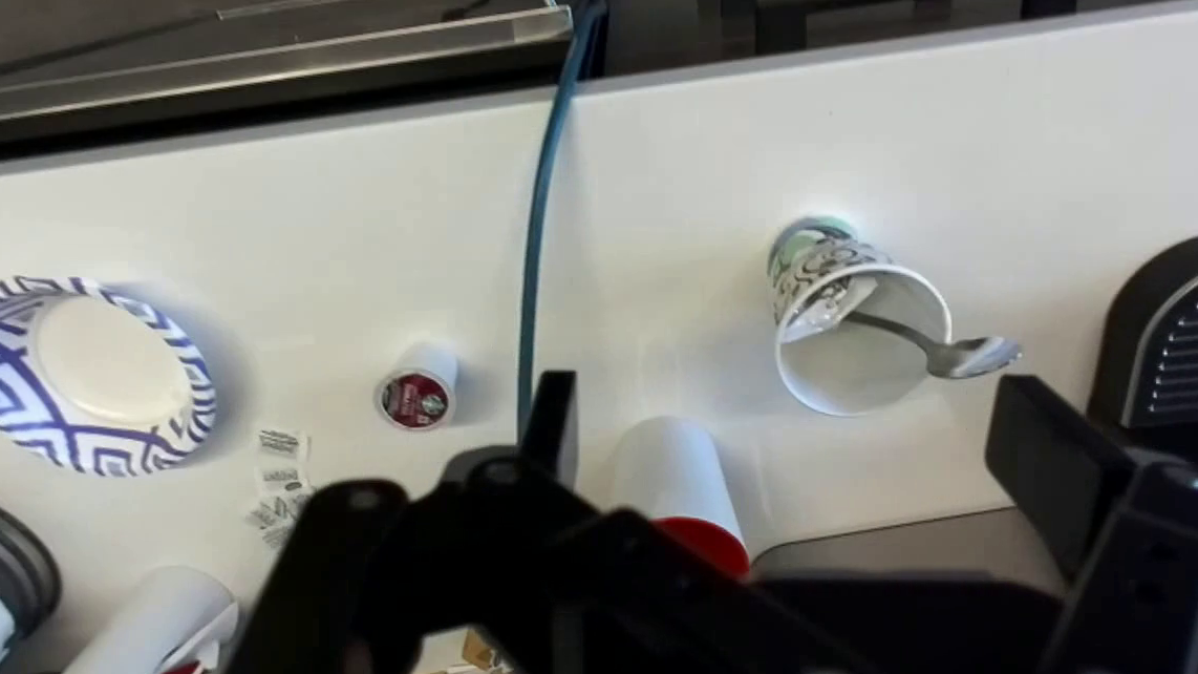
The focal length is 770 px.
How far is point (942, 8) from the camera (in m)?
0.575
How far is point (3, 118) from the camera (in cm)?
46.2
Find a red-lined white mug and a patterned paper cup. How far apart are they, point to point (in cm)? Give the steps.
Red-lined white mug: at (677, 472), depth ≈ 47.9 cm
Patterned paper cup: at (848, 375), depth ≈ 42.0 cm
Offset across the image ≈ 11.1 cm
Depth offset = 47.9 - 42.0 = 5.9 cm
Distance = √(offset across the image² + depth offset²) = √(11.1² + 5.9²) = 12.6 cm
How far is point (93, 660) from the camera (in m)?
0.523
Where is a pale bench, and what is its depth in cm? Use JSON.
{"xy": [1073, 152], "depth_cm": 45.3}
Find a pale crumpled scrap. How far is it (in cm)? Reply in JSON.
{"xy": [827, 307], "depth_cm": 39.2}
